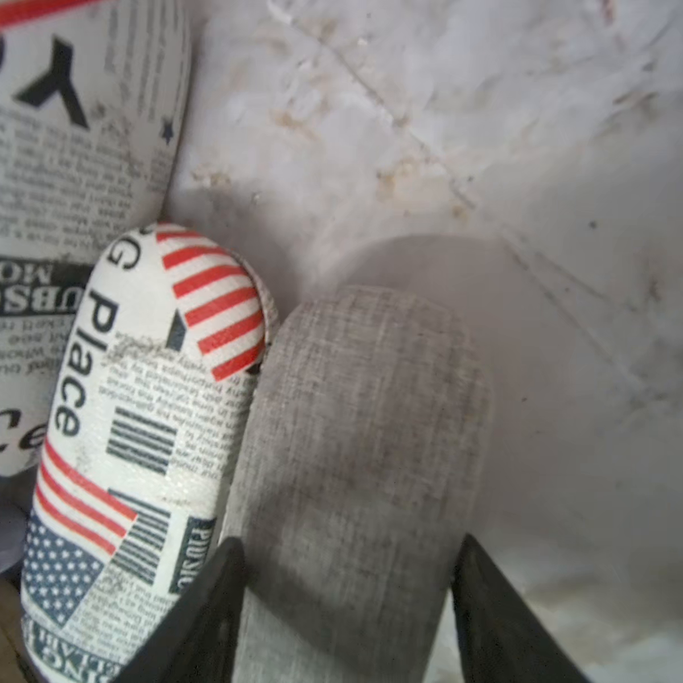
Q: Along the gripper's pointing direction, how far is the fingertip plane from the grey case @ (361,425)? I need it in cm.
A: 0.8 cm in the pointing direction.
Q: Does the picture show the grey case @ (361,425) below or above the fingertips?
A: In the picture, the grey case @ (361,425) is above the fingertips.
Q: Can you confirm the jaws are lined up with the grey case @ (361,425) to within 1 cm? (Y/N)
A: N
